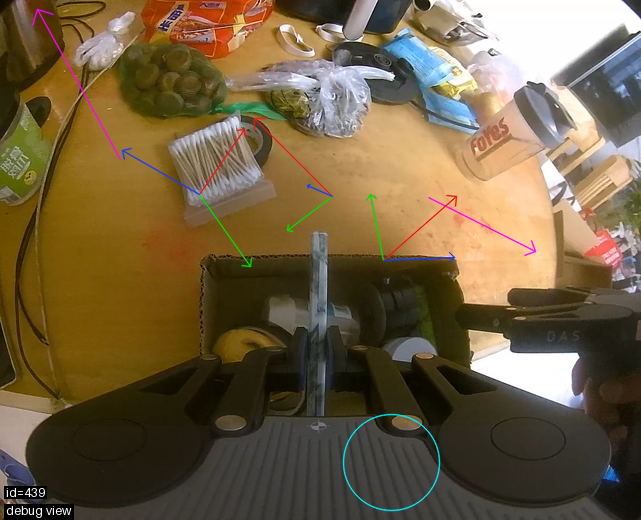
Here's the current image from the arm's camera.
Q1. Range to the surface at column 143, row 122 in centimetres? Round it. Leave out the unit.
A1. 28

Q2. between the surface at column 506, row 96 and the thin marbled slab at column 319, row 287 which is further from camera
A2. surface at column 506, row 96

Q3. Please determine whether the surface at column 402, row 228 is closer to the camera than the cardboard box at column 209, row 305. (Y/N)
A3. N.

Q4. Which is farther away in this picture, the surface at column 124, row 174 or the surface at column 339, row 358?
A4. surface at column 124, row 174

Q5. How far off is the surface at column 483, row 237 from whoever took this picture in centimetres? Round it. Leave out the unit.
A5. 40

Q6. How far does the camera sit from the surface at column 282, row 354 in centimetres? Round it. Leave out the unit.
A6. 10

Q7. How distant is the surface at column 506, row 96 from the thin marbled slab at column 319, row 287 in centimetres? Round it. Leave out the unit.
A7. 63

